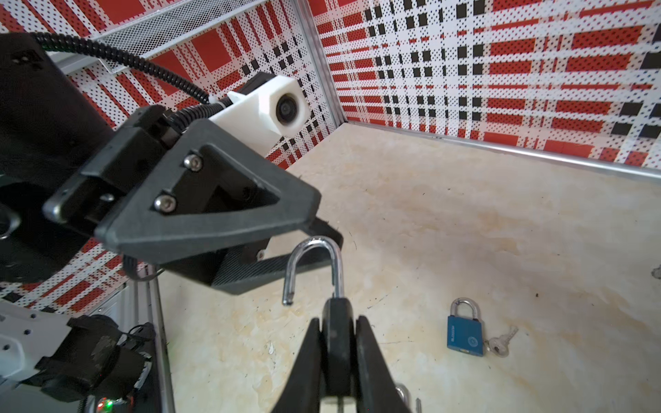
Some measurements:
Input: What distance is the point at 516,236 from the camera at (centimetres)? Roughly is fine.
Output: Approximately 35 cm.
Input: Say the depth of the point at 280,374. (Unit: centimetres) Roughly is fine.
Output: 33 cm.
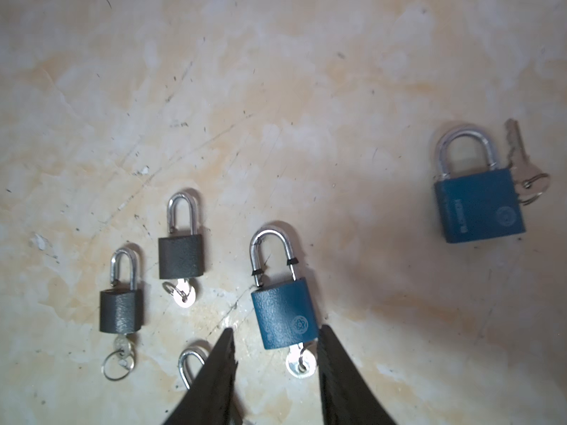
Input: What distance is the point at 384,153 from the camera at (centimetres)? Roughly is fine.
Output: Approximately 16 cm.
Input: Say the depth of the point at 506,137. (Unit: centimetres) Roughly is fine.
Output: 15 cm.
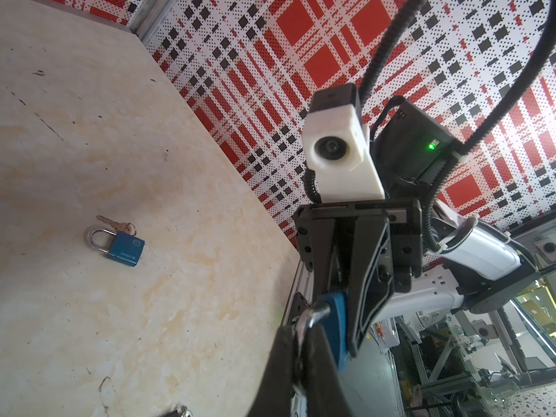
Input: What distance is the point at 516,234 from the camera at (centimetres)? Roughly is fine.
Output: Approximately 59 cm.
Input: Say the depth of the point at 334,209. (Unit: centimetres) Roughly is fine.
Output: 18 cm.
